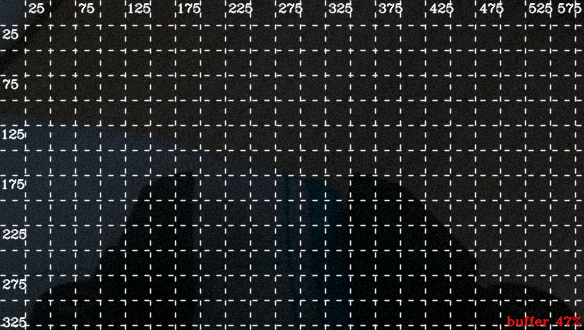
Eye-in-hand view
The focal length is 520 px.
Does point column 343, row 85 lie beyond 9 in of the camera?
No.
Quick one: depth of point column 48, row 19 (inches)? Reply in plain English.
Measured from the camera, point column 48, row 19 is 5.9 in away.
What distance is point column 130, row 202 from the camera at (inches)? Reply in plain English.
The camera is separated from point column 130, row 202 by 3.9 in.
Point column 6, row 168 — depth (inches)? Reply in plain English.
The distance between the lens and point column 6, row 168 is 4.6 in.
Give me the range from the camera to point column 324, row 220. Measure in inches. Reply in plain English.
The distance between the lens and point column 324, row 220 is 3.9 in.
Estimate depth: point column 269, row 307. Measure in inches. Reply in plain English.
Point column 269, row 307 has a depth from the camera of 3.6 in.
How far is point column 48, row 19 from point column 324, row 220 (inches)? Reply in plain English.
The vector from point column 48, row 19 to point column 324, row 220 has a length of 4.2 in.
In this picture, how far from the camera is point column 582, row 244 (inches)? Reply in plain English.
The distance from the camera to point column 582, row 244 is 4.4 in.
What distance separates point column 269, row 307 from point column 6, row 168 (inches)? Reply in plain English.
A straight line from point column 269, row 307 to point column 6, row 168 would be 2.9 in long.
